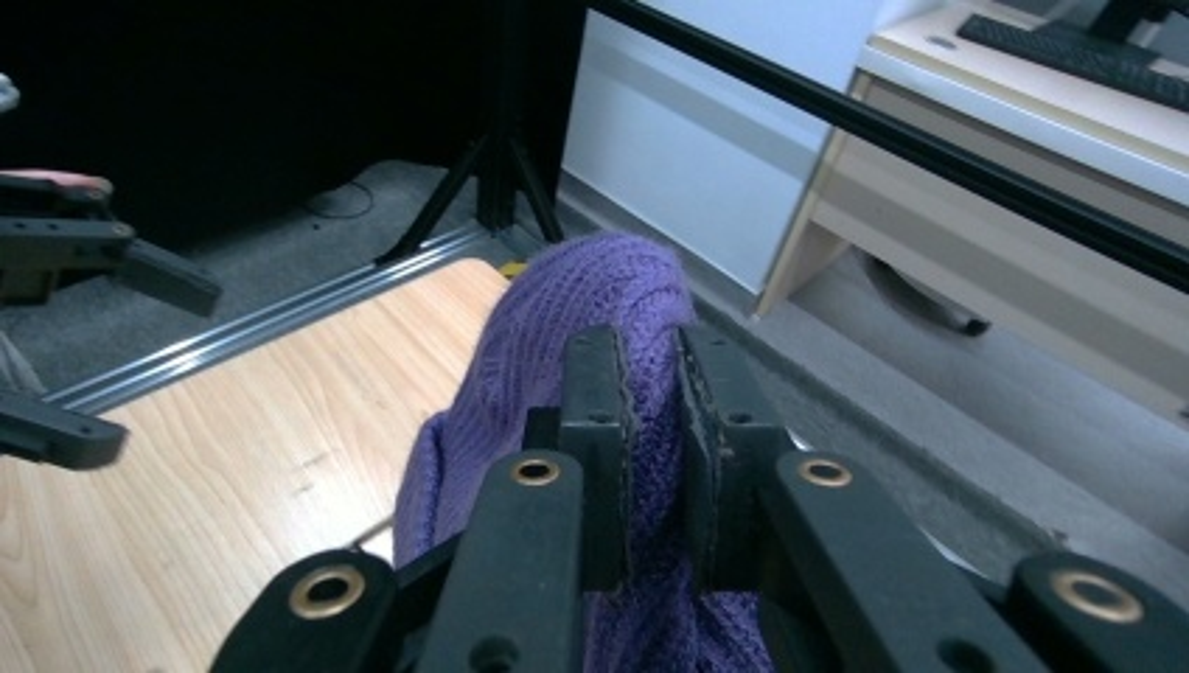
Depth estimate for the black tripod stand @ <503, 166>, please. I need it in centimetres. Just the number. 158.7
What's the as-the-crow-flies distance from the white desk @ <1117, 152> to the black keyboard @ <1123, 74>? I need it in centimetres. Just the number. 25.9
